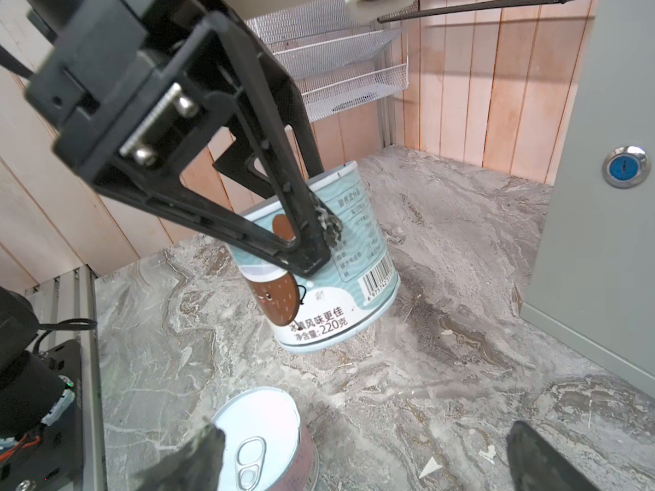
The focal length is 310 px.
Is the pink-labelled can located at (268, 475) to the gripper's left or to its right?
Answer:
Left
How far ahead along the tool axis is the coconut can located at (317, 310) from the TCP?
Answer:
49 millimeters
Which way should you move, and how far in each direction, so you point directly at the coconut can located at (317, 310)?
Answer:
Left: 18 millimeters and up: 11 millimeters
Looking at this photo, what's the depth of the small round lock located at (628, 162)?
Answer:
206 millimeters
From the fingertips, how far forward (along the gripper axis) is the pink-labelled can located at (268, 475)?
Answer:
60 millimeters
